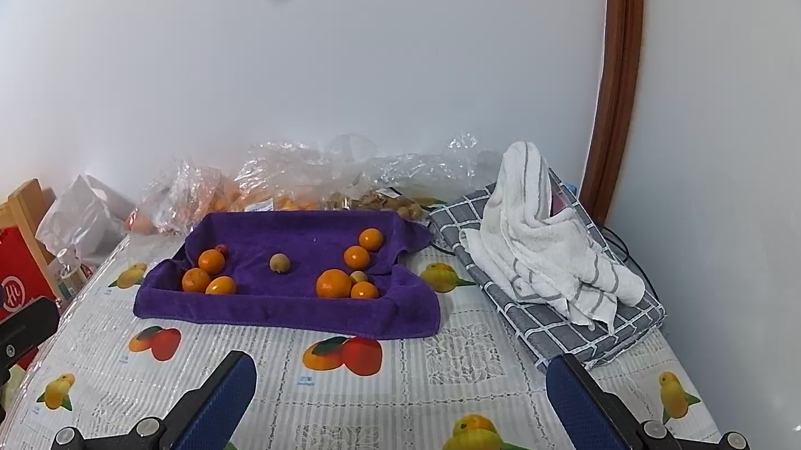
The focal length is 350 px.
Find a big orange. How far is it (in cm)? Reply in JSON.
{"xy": [334, 285], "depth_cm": 39.0}
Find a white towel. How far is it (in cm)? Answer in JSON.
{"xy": [541, 257], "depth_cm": 37.4}
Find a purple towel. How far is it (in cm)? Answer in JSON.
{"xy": [315, 240], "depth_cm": 51.4}
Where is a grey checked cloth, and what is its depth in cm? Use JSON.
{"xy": [544, 330], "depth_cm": 33.9}
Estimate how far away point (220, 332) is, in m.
0.361
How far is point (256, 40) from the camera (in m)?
0.473
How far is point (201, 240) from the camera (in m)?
0.479
